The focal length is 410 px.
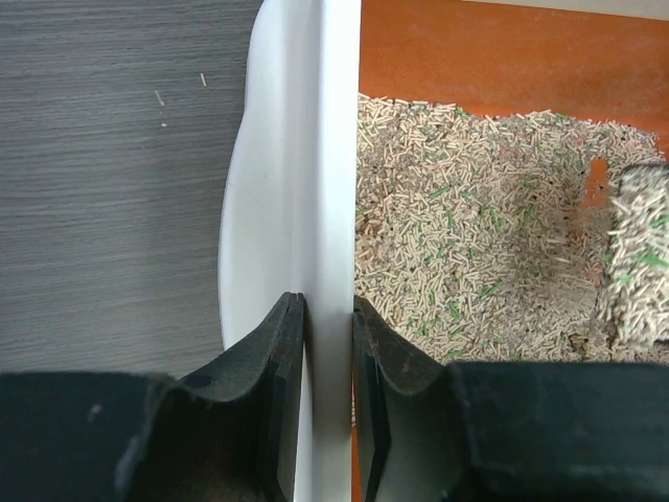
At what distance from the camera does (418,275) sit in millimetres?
280

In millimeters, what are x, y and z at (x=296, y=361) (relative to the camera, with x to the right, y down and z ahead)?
(-10, 27, 104)

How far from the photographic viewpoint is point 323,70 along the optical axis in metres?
0.120

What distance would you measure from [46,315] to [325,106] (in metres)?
0.246

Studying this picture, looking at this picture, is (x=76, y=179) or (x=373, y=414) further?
(x=76, y=179)

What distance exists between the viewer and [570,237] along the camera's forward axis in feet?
1.003

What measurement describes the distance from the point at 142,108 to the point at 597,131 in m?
0.328

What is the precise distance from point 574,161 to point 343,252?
26.5 centimetres

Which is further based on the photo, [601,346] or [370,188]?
[601,346]

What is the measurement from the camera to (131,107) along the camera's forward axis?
0.867 ft

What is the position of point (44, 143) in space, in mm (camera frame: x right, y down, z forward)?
(-184, -69, 257)

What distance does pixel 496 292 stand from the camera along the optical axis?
294mm

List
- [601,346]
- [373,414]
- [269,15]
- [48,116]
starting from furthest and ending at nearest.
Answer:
1. [601,346]
2. [48,116]
3. [269,15]
4. [373,414]

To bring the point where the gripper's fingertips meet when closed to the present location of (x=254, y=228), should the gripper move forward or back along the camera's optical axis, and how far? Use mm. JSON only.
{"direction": "forward", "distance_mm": 33}

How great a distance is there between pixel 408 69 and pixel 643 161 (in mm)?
209

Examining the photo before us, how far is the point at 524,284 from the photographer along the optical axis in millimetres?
298

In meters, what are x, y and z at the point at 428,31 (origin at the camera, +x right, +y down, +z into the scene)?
(0.048, -0.114, 0.209)

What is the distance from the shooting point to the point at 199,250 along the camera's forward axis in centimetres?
27.4

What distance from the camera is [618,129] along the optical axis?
310 mm

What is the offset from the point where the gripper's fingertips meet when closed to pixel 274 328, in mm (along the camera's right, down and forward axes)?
(-12, 1, -45)

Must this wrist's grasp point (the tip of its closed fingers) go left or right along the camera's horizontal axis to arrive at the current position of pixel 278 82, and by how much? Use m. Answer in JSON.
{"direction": "left", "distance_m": 0.021}

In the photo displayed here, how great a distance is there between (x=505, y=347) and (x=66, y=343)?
301 mm

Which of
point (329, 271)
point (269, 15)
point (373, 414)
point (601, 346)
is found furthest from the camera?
point (601, 346)

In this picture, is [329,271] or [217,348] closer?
[329,271]

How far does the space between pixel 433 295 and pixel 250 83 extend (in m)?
0.180

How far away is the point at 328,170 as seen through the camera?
0.121 metres

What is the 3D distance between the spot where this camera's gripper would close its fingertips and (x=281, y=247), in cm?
4.5
